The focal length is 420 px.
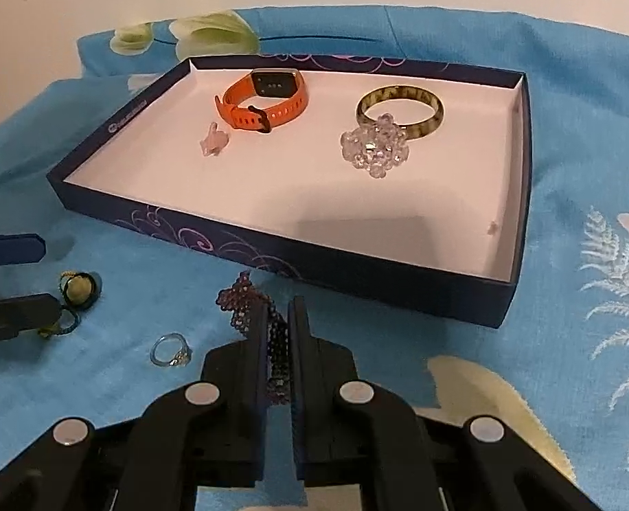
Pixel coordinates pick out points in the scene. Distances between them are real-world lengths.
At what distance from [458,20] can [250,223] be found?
0.838 feet

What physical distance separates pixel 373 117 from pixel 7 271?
28.4 centimetres

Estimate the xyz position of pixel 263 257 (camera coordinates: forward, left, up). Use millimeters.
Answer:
(200, 24, -1)

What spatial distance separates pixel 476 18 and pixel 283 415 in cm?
33.6

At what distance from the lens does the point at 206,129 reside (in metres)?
0.310

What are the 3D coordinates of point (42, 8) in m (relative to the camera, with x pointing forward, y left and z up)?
(0.501, 0.446, 0.401)

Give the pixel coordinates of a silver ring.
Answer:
(172, 350)

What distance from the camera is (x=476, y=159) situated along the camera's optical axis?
0.793 feet

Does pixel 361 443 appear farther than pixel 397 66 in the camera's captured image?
No

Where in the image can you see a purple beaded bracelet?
[248, 304]

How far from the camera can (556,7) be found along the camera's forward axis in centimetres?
27.1

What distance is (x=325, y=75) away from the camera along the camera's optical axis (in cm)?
31.3

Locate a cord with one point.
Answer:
(79, 288)

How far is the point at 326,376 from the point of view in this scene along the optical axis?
90 mm

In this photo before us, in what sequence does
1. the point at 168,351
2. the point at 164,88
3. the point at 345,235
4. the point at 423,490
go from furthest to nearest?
the point at 164,88, the point at 345,235, the point at 168,351, the point at 423,490

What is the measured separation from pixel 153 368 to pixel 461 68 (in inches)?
10.65

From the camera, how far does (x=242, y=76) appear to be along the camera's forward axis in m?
0.344

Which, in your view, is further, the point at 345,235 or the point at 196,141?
the point at 196,141

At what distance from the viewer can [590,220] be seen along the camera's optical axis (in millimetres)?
193

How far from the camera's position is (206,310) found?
0.199 metres
